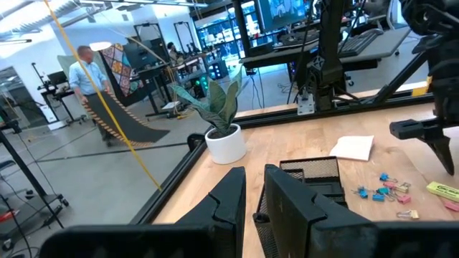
please estimate depth for the yellow eraser seen at (439,189)
~345 millimeters
need to line up on the yellow eraser seen at (439,189), how much each way
301 millimeters to the right; 144 millimeters down
